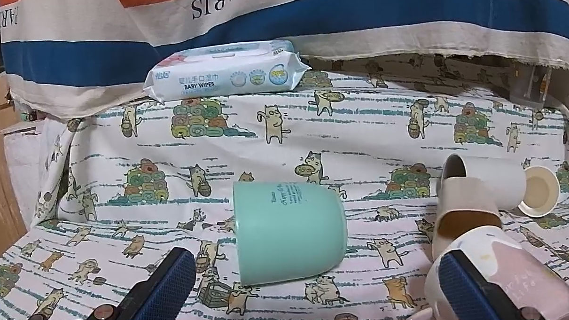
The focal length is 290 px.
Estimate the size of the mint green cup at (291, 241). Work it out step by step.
Physical span ≈ 8.3 cm
Endpoints: (287, 182), (295, 279)
Span in the image = √((295 - 287)² + (279 - 182)²) = 97 px
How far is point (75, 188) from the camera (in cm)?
31.3
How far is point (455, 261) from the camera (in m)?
0.095
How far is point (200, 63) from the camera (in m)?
0.327
